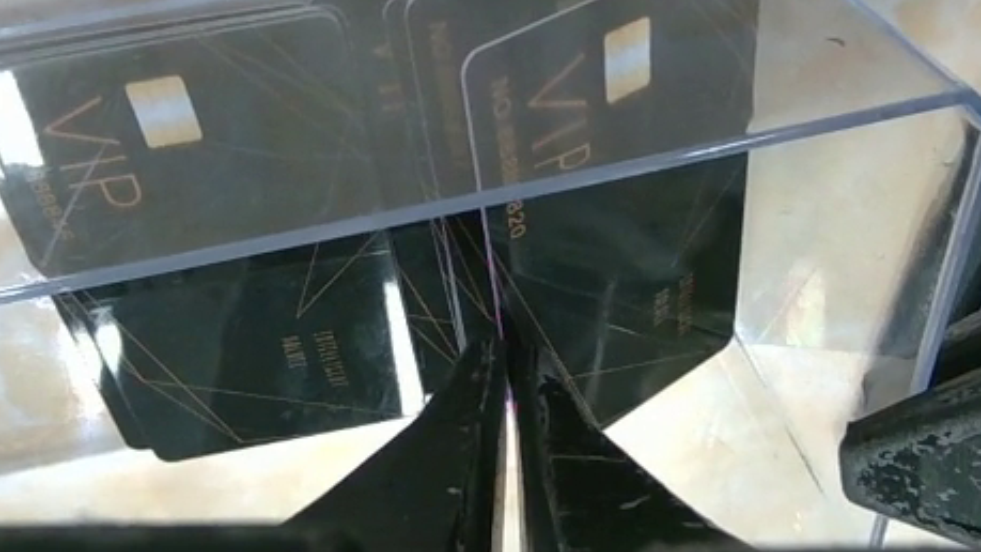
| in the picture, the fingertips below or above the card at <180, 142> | below |
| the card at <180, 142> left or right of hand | left |
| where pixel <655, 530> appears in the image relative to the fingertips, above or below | below |
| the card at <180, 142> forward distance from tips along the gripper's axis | 2.4 cm |
